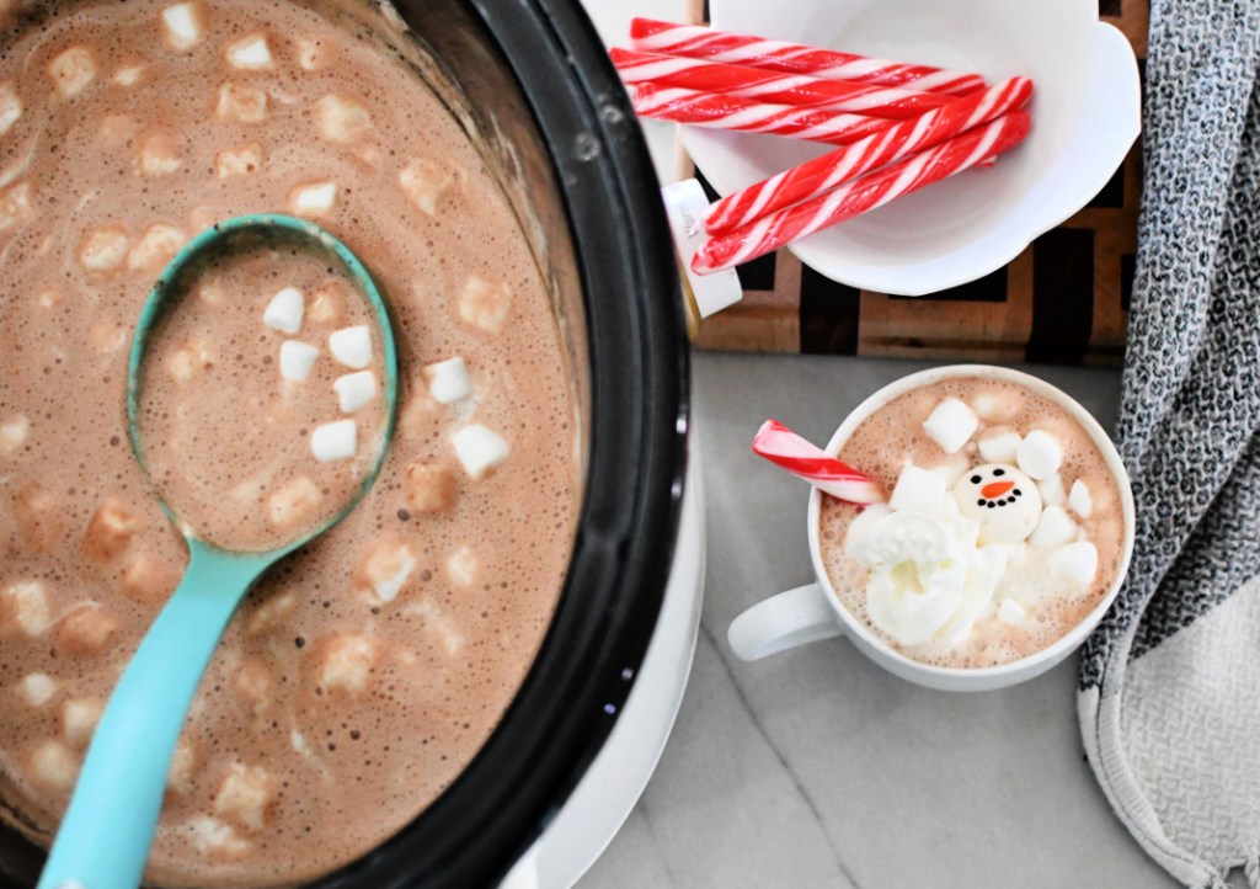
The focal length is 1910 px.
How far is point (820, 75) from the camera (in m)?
0.58
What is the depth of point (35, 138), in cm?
53.3
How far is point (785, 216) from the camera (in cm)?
55.8
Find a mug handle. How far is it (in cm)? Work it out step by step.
Position in the image: (784, 623)
Edge pixels: (730, 642), (831, 607)
Size in the image = √((831 - 730)² + (642 - 607)²) = 107 px
True size ≈ 3.1 cm
Distance = focal length × true size / size in the image = 1910 × 3.1 / 107 = 55.3 cm
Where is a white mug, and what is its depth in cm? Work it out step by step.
Position in the image: (829, 611)
Edge pixels: (746, 660), (1116, 456)
Size in the image = √((1116 - 746)² + (660 - 456)²) = 423 px
True size ≈ 12.4 cm
Distance = focal length × true size / size in the image = 1910 × 12.4 / 423 = 56.0 cm
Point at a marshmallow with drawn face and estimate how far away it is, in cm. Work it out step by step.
Position in the image: (998, 502)
Edge pixels: (961, 475), (1035, 527)
Size in the image = √((1035 - 961)² + (527 - 475)²) = 90 px
True size ≈ 2.6 cm
Distance = focal length × true size / size in the image = 1910 × 2.6 / 90 = 55.2 cm
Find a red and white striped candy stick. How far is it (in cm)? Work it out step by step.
Position in the image: (794, 57)
Edge pixels: (630, 32), (983, 88)
Size in the image = √((983 - 630)² + (88 - 32)²) = 357 px
True size ≈ 10.8 cm
Distance = focal length × true size / size in the image = 1910 × 10.8 / 357 = 57.8 cm
